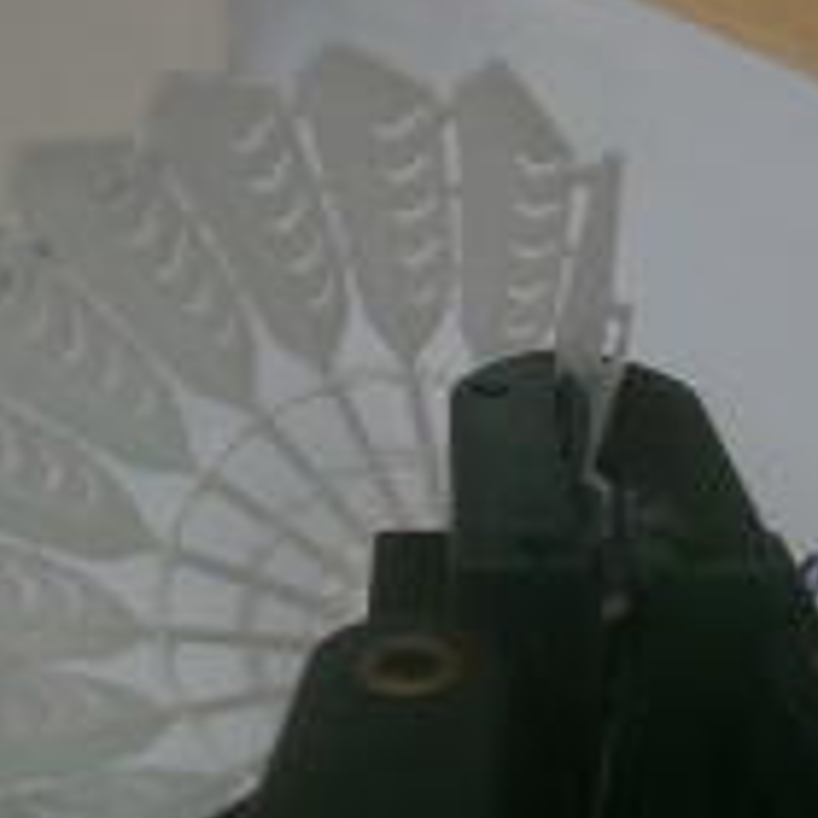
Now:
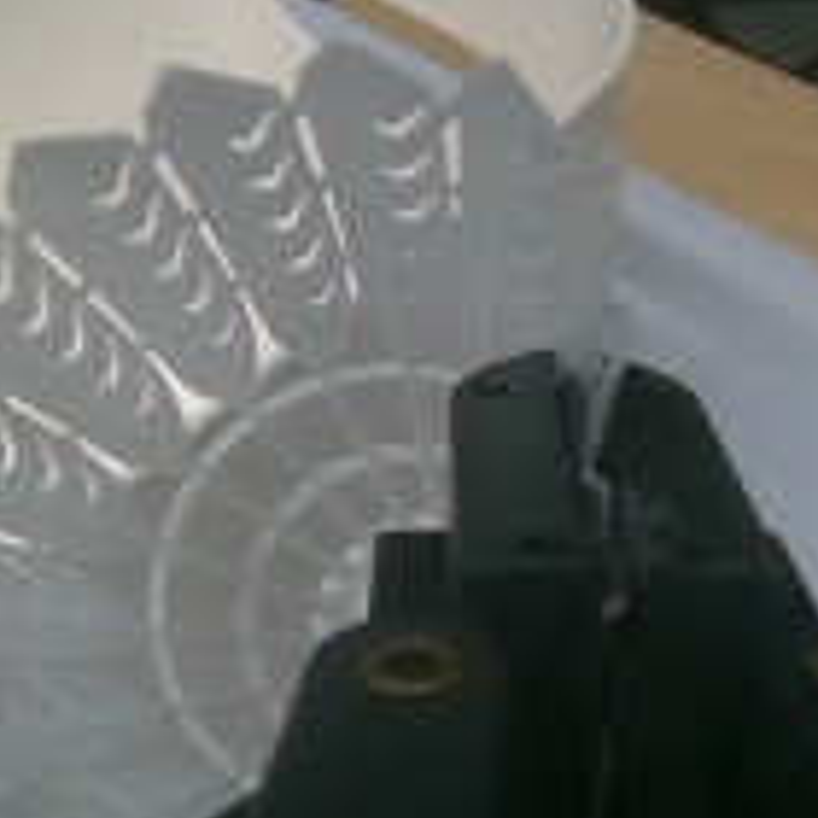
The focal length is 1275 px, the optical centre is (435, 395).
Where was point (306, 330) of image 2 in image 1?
moved
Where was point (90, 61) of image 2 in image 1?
out of view
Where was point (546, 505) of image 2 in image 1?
on the gripper
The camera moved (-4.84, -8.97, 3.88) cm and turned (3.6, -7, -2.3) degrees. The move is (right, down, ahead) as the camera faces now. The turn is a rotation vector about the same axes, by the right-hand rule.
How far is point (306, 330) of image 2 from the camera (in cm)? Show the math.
In image 1: it moved, so can't triangulate
Depth ≈ 16.7 cm
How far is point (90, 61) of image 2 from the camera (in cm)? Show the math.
In image 1: out of view, so can't triangulate
Depth ≈ 35.9 cm
